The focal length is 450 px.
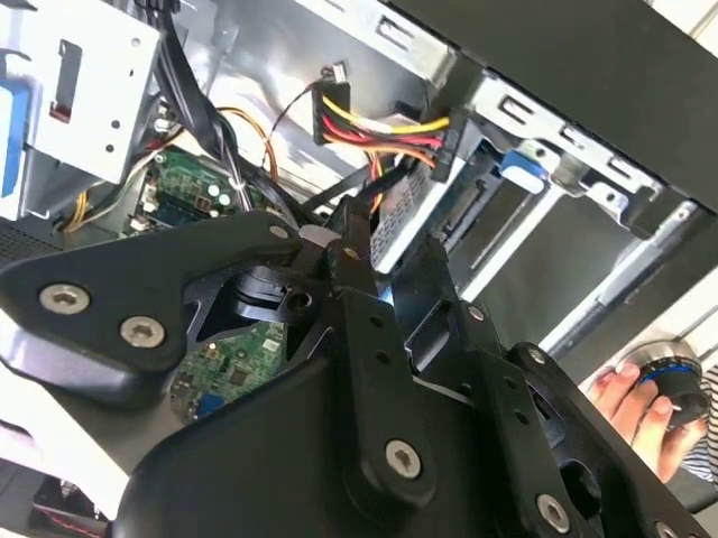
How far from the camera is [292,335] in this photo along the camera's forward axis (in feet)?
0.35

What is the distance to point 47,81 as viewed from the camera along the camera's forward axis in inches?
6.00

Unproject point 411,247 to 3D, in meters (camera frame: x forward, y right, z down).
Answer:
(0.202, 0.025, -0.009)

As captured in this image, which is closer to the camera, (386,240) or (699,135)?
(699,135)

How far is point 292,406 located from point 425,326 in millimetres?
61

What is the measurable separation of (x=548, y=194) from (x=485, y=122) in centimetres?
3.8

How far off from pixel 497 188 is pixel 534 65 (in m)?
0.05

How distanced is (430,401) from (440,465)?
0.048 feet

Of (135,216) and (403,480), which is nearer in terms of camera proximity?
(403,480)

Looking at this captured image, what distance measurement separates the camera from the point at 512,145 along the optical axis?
6.53 inches

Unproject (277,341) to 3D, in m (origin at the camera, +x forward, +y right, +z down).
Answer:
(0.404, -0.072, 0.067)

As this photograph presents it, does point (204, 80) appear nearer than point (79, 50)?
No

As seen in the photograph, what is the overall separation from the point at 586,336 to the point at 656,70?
4.22 inches

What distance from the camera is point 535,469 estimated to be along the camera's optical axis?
0.238ft

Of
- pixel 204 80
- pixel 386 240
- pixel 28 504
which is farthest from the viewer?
pixel 28 504

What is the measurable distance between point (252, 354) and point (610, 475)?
0.36 metres

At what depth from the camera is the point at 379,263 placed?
0.21 metres

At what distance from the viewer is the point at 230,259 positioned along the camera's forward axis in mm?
92

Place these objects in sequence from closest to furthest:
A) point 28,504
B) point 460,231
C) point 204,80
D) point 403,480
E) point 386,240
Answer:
point 403,480 → point 460,231 → point 386,240 → point 204,80 → point 28,504

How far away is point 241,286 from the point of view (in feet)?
0.33

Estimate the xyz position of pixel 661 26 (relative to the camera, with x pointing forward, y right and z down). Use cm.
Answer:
(12.9, 8.9, -7.1)

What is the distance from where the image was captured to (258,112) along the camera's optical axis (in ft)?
1.03

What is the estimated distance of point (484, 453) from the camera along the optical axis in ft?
0.26
